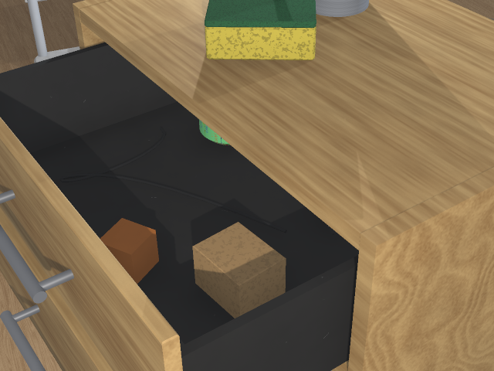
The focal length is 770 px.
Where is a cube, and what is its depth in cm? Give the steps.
Position in the image: (133, 247)
Edges: (117, 222), (153, 266)
Size in pixels = sqrt((153 - 117)^2 + (266 - 222)^2) = 57 px
Actual size ≈ 5.0 cm
Depth = focal length * actual size / size in pixels = 770 * 5.0 / 57 = 67.5 cm
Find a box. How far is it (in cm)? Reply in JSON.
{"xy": [238, 270], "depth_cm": 61.4}
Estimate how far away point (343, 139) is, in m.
0.594
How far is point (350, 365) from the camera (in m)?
0.580
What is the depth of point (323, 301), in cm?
53.6
